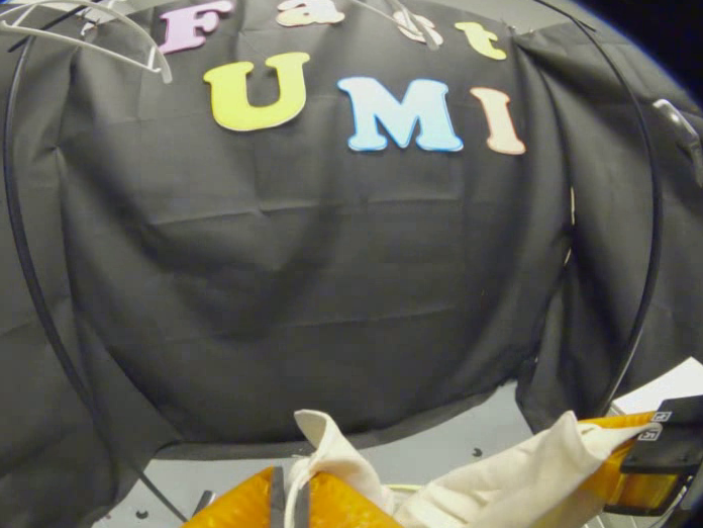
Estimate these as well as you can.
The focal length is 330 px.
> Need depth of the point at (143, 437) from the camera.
0.869 m
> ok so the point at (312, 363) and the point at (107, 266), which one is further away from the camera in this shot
the point at (312, 363)
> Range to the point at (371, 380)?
1.069 m
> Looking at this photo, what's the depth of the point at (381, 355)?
1.047 m
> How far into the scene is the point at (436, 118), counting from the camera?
0.901 m
